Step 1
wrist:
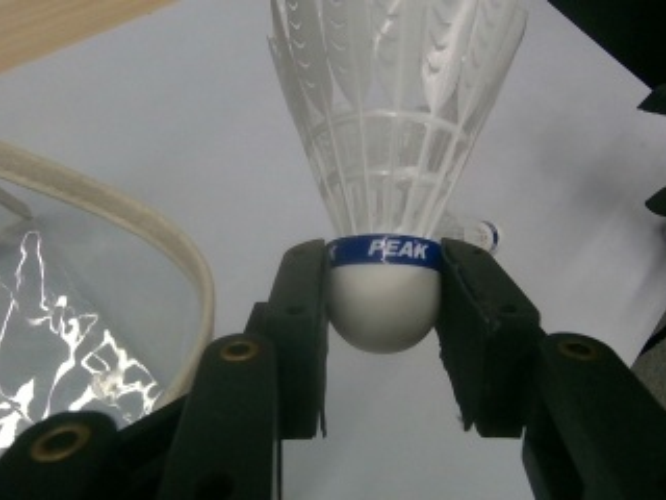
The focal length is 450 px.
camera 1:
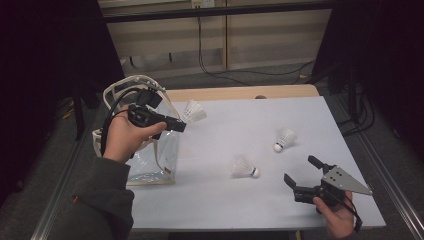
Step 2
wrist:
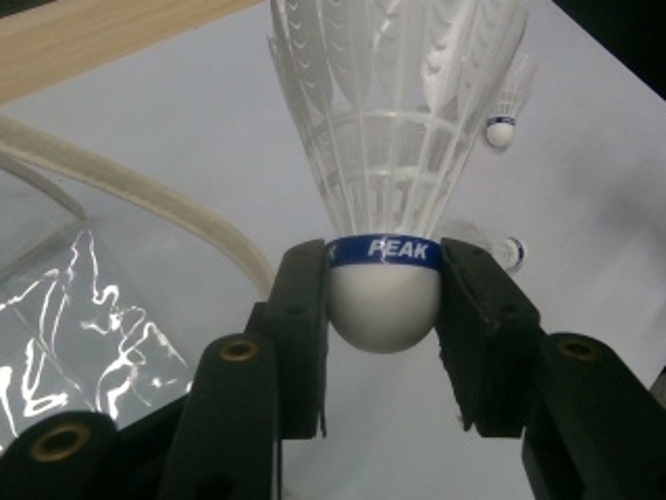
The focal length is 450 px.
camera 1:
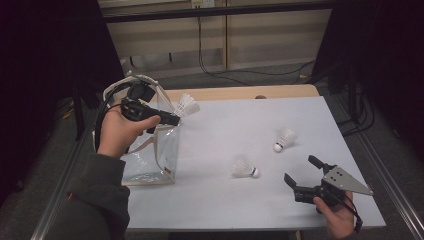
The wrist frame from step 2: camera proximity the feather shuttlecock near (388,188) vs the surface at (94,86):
The feather shuttlecock near (388,188).
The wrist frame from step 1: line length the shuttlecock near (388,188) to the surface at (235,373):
0.048 meters.
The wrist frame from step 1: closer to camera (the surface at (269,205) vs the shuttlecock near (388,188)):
The shuttlecock near (388,188).
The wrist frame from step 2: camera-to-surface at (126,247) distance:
0.327 meters.
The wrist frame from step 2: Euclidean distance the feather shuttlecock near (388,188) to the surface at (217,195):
0.287 meters.
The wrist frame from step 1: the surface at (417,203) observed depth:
0.092 meters.
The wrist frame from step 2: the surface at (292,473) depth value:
0.294 meters.
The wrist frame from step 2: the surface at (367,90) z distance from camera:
0.086 meters.
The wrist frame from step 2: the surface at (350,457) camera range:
0.305 meters.
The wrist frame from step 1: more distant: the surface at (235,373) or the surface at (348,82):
The surface at (348,82).
